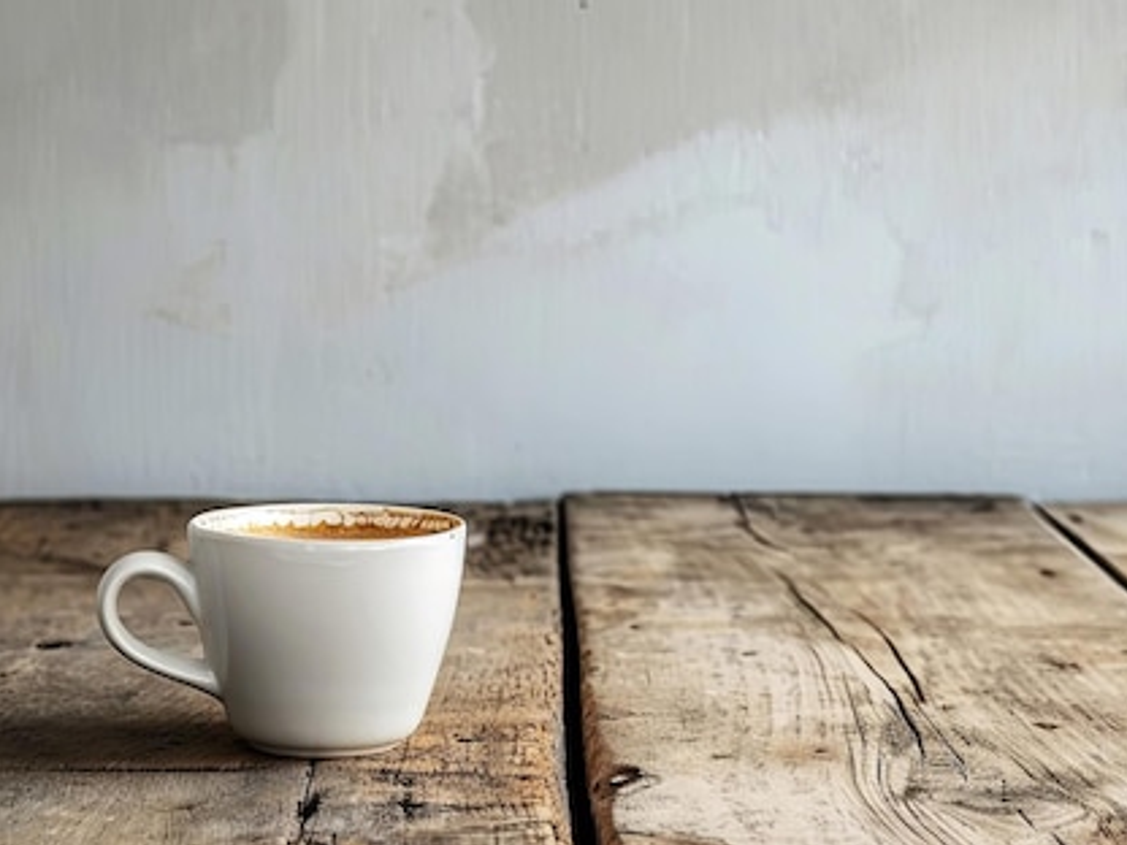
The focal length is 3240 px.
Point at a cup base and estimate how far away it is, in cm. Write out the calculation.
Position in the image: (323, 751)
Opposite edges: (250, 746), (402, 743)
Apparent size = sqrt((402 - 250)^2 + (746 - 743)^2) = 152 px
Physical size: about 4.5 cm
Distance from the camera = focal length * physical size / apparent size = 3240 * 4.5 / 152 = 95.9 cm
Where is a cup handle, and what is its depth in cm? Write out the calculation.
Position in the image: (139, 645)
Opposite edges: (123, 556), (218, 697)
Apparent size = sqrt((218 - 123)^2 + (697 - 556)^2) = 170 px
Physical size: about 5.1 cm
Distance from the camera = focal length * physical size / apparent size = 3240 * 5.1 / 170 = 97.2 cm
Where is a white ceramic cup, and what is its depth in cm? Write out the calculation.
Position in the image: (307, 618)
Opposite edges: (98, 618), (451, 621)
Apparent size = sqrt((451 - 98)^2 + (621 - 618)^2) = 353 px
Physical size: about 10.3 cm
Distance from the camera = focal length * physical size / apparent size = 3240 * 10.3 / 353 = 94.5 cm
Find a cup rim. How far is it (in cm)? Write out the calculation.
Position in the image: (264, 510)
Opposite edges: (188, 521), (467, 524)
Apparent size = sqrt((467 - 188)^2 + (524 - 521)^2) = 279 px
Physical size: about 8.3 cm
Distance from the camera = focal length * physical size / apparent size = 3240 * 8.3 / 279 = 96.4 cm
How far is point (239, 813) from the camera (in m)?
0.91
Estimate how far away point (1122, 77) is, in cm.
147.9
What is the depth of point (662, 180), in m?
1.48
